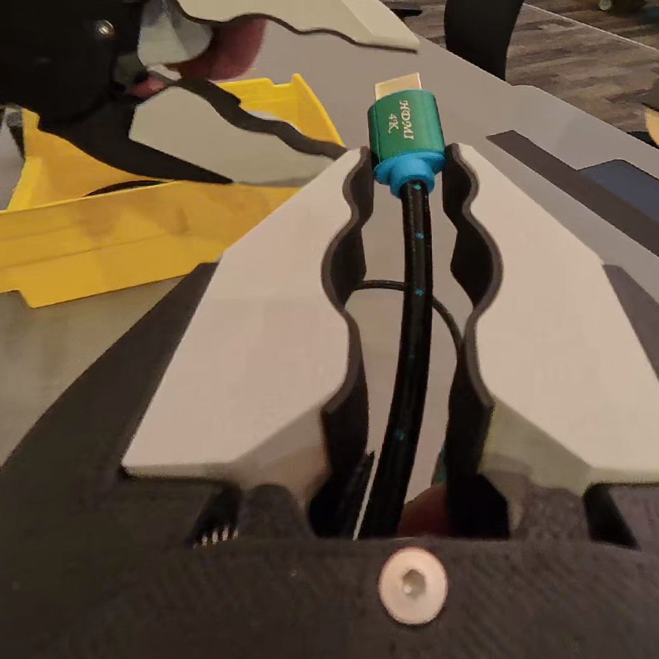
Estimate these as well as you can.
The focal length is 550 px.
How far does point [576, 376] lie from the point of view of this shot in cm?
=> About 7.4cm
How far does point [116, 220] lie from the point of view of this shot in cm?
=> About 45.5cm
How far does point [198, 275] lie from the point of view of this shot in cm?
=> About 9.6cm
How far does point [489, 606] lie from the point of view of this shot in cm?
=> About 5.3cm
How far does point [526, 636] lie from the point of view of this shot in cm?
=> About 5.1cm
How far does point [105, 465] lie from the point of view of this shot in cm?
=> About 7.3cm
